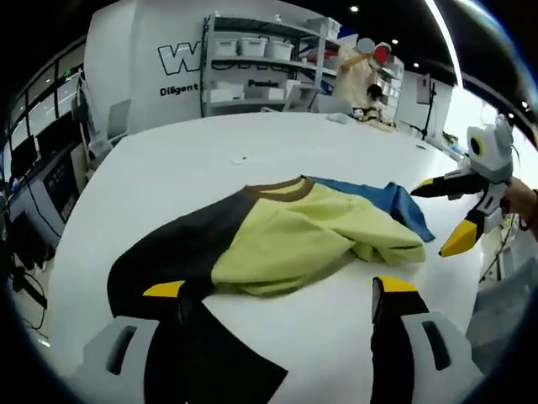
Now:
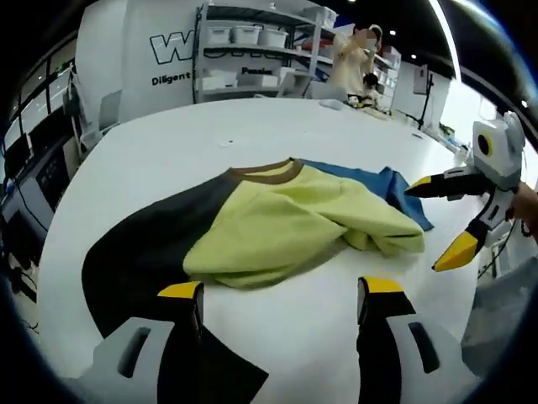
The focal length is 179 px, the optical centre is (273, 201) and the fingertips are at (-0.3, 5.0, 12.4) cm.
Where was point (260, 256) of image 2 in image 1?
[278, 267]
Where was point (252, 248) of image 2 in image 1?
[272, 261]
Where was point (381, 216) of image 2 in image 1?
[386, 230]
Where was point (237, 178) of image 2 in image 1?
[254, 195]
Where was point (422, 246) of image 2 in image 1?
[423, 256]
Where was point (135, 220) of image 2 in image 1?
[159, 237]
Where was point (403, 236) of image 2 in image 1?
[405, 248]
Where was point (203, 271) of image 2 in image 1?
[227, 281]
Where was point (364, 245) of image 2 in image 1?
[370, 257]
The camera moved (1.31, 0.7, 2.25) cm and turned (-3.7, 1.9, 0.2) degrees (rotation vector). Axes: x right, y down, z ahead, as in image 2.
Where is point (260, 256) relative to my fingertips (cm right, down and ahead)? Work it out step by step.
Match in image 1: (278, 267)
Lens distortion: too large to triangulate
Depth by eye ~ 15.0 cm
Right of the camera = (x - centre x) * depth / focal length = (260 - 273) * 15.0 / 179 = -1.1 cm
Down from the camera = (y - centre y) * depth / focal length = (256 - 201) * 15.0 / 179 = 4.6 cm
Offset = (right, down, depth) - fingertips = (-1.1, 4.6, 15.0) - (-0.3, 5.0, 12.4) = (-0.8, -0.4, 2.6) cm
Between the fingers? no
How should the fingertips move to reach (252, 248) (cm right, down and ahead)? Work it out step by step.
Match in image 1: (272, 261)
Lens distortion: too large to triangulate
Depth by eye ~ 15.3 cm
Right of the camera = (x - centre x) * depth / focal length = (252 - 273) * 15.3 / 179 = -1.8 cm
Down from the camera = (y - centre y) * depth / focal length = (248 - 201) * 15.3 / 179 = 4.0 cm
Offset = (right, down, depth) - fingertips = (-1.8, 4.0, 15.3) - (-0.3, 5.0, 12.4) = (-1.5, -1.0, 2.9) cm
Between the fingers? no
